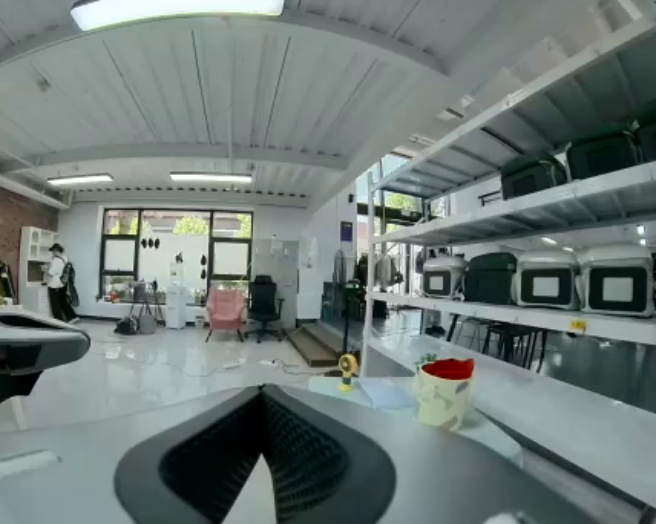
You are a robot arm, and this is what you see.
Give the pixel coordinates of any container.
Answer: (446, 388)
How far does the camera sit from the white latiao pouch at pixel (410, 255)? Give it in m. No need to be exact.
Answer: No white latiao pouch in view, so I can't say.
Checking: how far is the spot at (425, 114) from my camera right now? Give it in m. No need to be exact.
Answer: In camera coordinates, the spot at (425, 114) has a depth of 2.0 metres.
